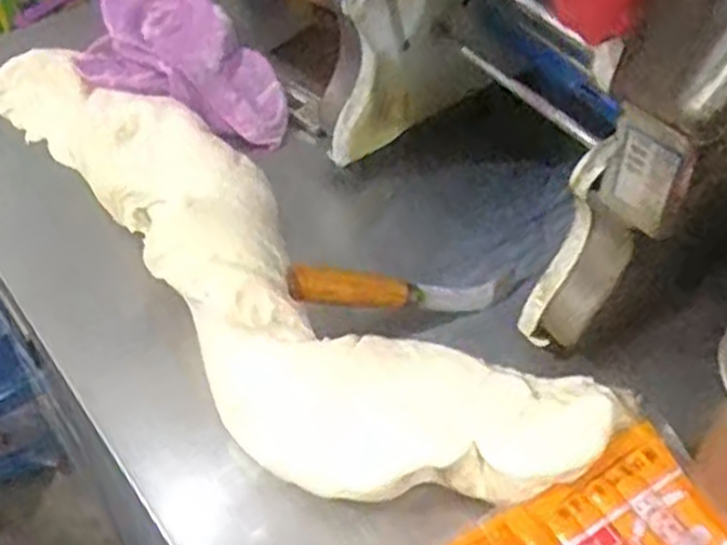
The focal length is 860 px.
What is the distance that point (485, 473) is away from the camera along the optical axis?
0.532 m

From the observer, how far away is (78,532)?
1.385 metres

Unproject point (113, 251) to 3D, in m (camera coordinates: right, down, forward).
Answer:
(-0.275, -0.023, 0.930)

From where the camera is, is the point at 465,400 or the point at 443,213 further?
the point at 443,213

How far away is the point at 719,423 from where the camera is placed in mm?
540

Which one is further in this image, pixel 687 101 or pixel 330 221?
pixel 330 221

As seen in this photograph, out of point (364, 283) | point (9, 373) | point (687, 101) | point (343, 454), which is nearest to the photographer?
point (687, 101)

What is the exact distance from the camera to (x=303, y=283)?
580 mm

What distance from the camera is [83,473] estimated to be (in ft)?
4.472

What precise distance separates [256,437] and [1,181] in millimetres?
518

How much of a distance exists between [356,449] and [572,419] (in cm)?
13.5

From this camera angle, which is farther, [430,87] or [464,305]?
[430,87]

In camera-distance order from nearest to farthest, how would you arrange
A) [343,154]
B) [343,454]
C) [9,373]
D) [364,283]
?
[343,454] → [364,283] → [343,154] → [9,373]

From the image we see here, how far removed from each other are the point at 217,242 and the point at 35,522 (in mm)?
1004

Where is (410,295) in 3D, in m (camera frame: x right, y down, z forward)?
(0.034, 0.017, 0.622)

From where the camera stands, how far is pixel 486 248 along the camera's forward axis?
70.7 centimetres

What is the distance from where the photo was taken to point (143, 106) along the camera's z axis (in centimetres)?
70.7

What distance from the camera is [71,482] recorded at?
4.475 ft

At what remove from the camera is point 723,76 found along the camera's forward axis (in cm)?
40.4

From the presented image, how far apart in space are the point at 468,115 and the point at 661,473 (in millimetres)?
367

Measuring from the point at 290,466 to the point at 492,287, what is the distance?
0.722 ft

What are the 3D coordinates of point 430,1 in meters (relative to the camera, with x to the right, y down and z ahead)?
(0.050, -0.205, 0.653)

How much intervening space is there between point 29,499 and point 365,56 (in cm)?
104.8
